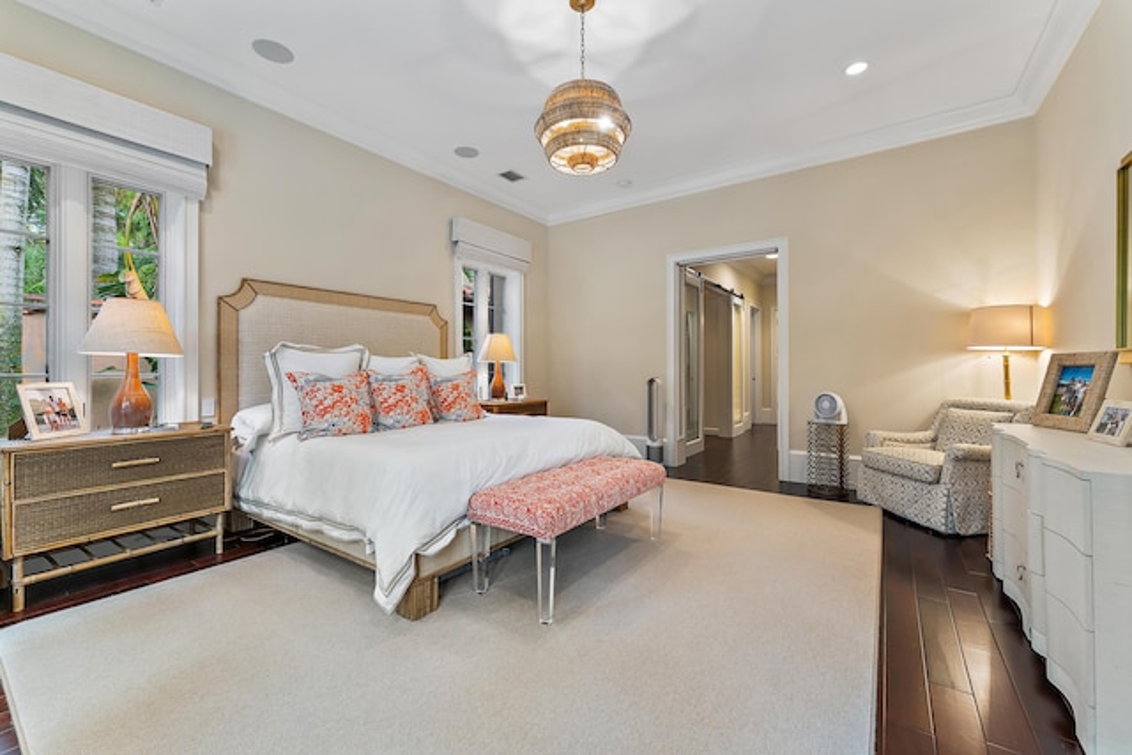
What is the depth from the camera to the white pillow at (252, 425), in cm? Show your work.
Edge pixels: (249, 407), (249, 452)
Real size across the view ≈ 28.0 cm
Size in the image = 452 − 407 = 45 px
Focal length ≈ 480 px
Distance from the camera = focal length × real size ÷ size in the image = 480 × 28.0 ÷ 45 = 298.7 cm
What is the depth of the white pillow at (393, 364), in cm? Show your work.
Edge pixels: (367, 364), (419, 365)
Real size across the view ≈ 38.1 cm
Size in the image = √((419 − 367)² + (365 − 364)²) = 52 px
Distance from the camera = focal length × real size ÷ size in the image = 480 × 38.1 ÷ 52 = 351.7 cm
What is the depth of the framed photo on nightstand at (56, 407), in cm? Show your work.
Edge pixels: (16, 384), (87, 431)
Real size across the view ≈ 41.5 cm
Size in the image = √((87 − 16)² + (431 − 384)²) = 85 px
Distance from the camera = focal length × real size ÷ size in the image = 480 × 41.5 ÷ 85 = 234.4 cm
